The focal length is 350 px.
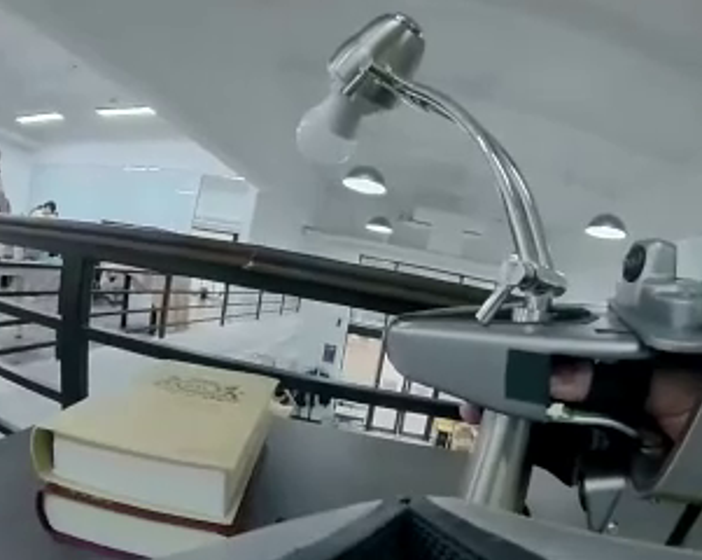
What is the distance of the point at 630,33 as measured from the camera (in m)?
2.29

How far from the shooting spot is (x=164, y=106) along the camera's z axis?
2.96 metres

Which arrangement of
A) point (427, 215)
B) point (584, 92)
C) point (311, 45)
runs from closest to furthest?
point (584, 92) < point (311, 45) < point (427, 215)

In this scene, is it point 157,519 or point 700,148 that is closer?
point 157,519

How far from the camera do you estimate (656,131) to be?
128.07 inches

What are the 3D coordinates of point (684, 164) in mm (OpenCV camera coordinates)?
(4357, -1727, 3471)

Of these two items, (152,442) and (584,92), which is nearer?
(152,442)

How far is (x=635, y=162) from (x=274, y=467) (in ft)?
18.72

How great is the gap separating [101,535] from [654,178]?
6271 millimetres

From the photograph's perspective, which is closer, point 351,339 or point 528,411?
point 528,411

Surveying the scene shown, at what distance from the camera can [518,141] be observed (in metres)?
4.61

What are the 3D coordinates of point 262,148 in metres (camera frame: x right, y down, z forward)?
(-1.275, -1.889, 4.973)

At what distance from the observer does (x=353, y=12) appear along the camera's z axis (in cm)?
322.6

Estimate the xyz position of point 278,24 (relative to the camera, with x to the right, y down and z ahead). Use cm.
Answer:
(-84.3, -282.4, 354.4)

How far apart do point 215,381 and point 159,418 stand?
0.13 metres

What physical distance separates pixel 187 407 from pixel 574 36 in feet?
13.20

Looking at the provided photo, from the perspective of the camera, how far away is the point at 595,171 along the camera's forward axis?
453.7cm

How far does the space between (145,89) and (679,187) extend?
662.3 cm

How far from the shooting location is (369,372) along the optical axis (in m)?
8.33

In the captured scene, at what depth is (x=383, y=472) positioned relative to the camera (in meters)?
0.45

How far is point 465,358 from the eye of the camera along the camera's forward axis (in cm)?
13.0

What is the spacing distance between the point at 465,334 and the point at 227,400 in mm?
290

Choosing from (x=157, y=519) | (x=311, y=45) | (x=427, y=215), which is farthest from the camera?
(x=427, y=215)
